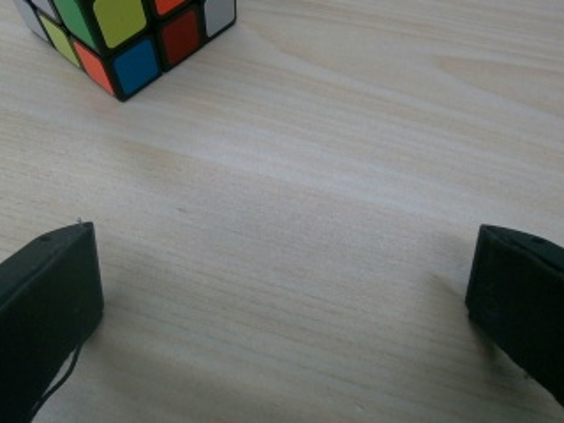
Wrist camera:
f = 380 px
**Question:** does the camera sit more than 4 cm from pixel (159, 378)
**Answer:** Yes

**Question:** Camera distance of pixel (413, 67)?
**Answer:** 14.1 cm

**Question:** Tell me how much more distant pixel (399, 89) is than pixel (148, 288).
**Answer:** 3.8 cm

